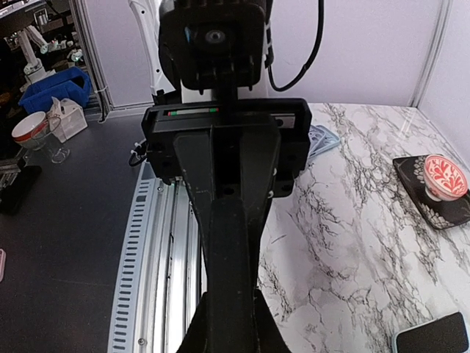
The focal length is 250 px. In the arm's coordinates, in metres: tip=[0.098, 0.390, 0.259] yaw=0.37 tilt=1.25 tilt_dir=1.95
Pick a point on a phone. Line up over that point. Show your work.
Phone: pixel (408, 340)
Spot straight below the gripper: (231, 303)
Error right in the picture ≈ 0.244 m
Error up in the picture ≈ -0.023 m
Picture right, in the arm's axes = (cos(yaw), sin(yaw)) = (cos(0.37), sin(0.37)) = (0.932, 0.362)
Picture up, in the arm's axes = (-sin(yaw), cos(yaw)) = (-0.362, 0.932)
Move = error right × picture right + error up × picture up = 0.244 × (0.932, 0.362) + (-0.023) × (-0.362, 0.932) = (0.236, 0.067) m
Target = tip + move = (0.098, 0.390) + (0.236, 0.067) = (0.334, 0.457) m
Distance to move = √(0.236² + 0.067²) = 0.245 m
Lined up already (within 0.02 m)? 0.245 ≥ 0.02, so no
